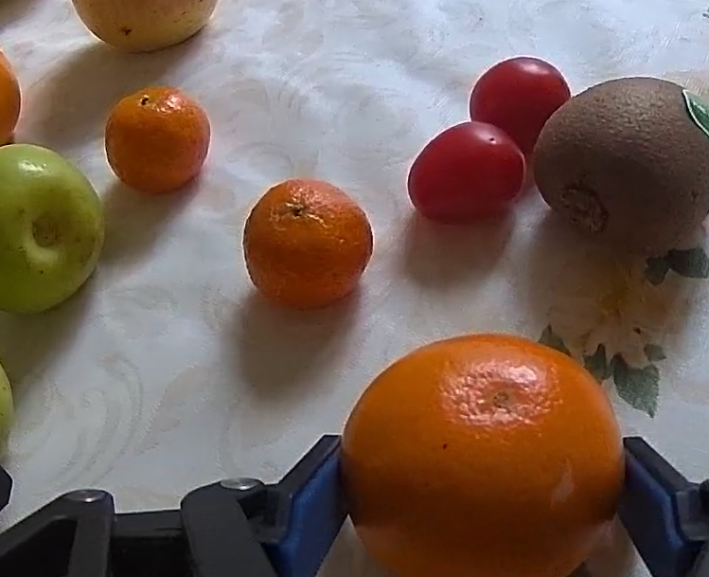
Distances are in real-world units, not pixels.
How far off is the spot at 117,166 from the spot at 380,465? 15.4 cm.
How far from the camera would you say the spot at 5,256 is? 18.5 cm.
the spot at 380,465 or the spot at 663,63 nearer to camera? The spot at 380,465.
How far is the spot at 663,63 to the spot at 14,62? 29.7 cm.
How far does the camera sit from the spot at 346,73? 25.6 cm.
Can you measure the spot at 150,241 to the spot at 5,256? 5.1 cm.
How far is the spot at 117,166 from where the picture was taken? 22.4 cm.
